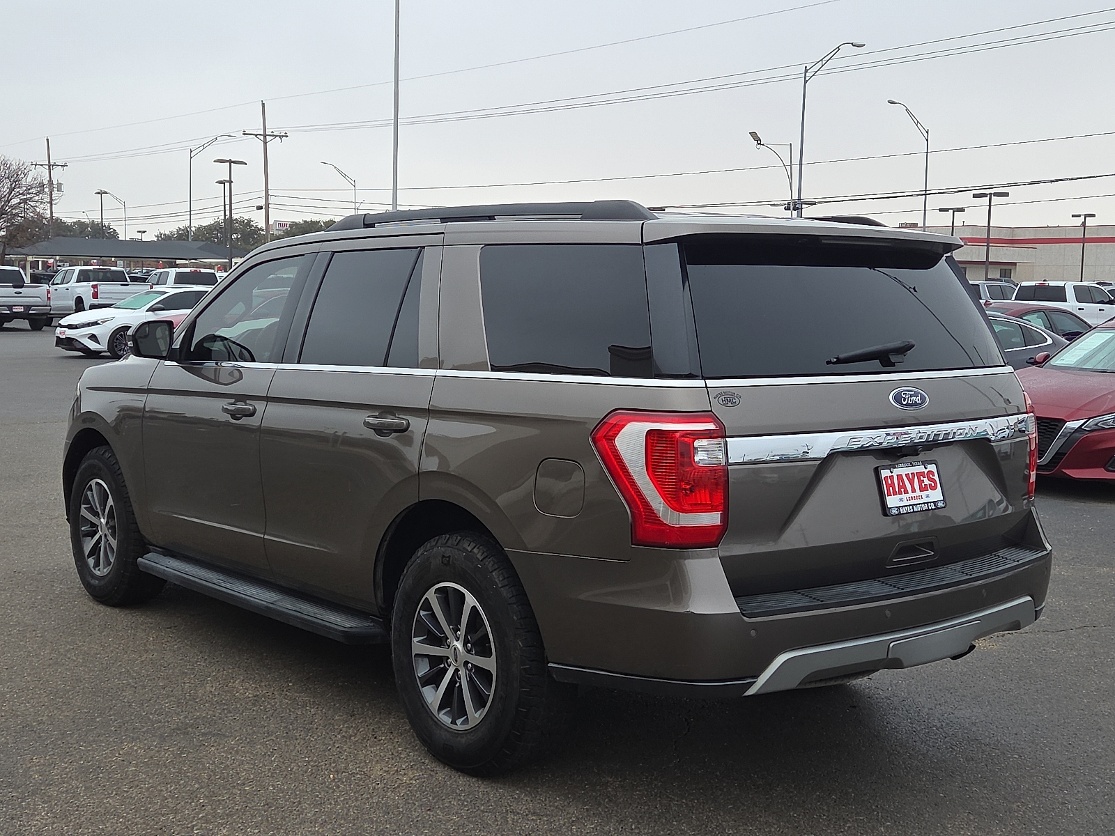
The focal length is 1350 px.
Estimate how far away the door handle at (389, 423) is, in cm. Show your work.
Edges: (363, 422), (409, 427)
True span ≈ 16.2 cm
Apparent span = √((409 − 363)² + (427 − 422)²) = 46 px
Depth = focal length × true span / apparent span = 1350 × 16.2 / 46 = 475.4 cm
